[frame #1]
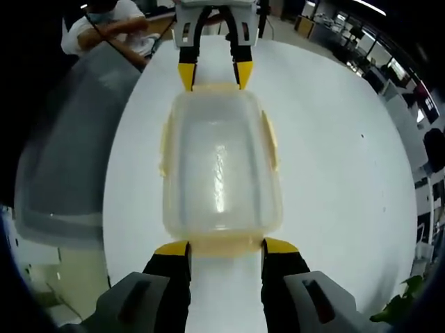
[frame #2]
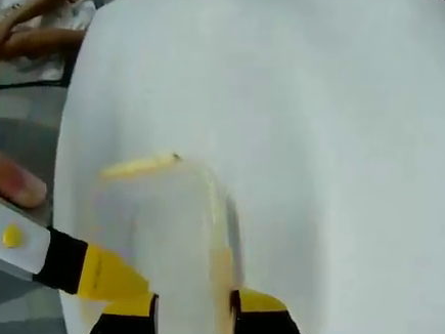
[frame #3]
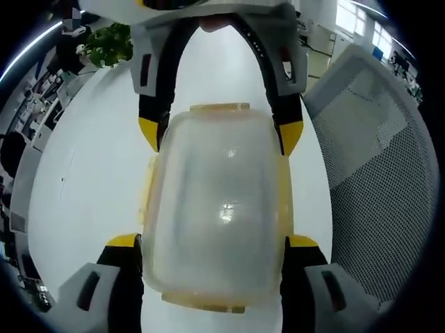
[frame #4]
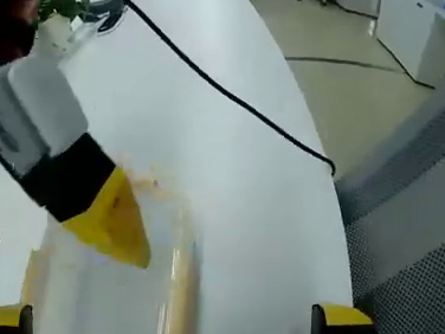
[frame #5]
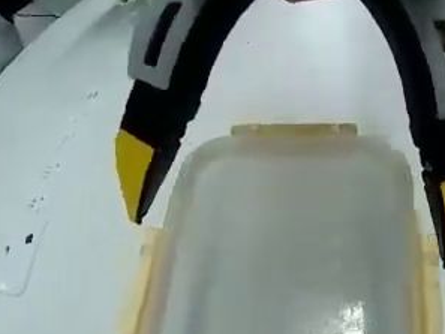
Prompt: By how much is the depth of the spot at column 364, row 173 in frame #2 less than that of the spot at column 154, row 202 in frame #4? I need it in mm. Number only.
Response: 72

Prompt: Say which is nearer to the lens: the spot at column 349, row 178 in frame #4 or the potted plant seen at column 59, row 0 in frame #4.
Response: spot at column 349, row 178 in frame #4

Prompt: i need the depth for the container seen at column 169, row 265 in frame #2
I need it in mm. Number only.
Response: 184

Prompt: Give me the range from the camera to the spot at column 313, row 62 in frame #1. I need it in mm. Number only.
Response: 376

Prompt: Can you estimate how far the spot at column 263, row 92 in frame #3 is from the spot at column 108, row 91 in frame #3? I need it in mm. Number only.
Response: 540

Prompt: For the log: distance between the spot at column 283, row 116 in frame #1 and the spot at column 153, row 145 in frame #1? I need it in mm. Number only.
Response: 240

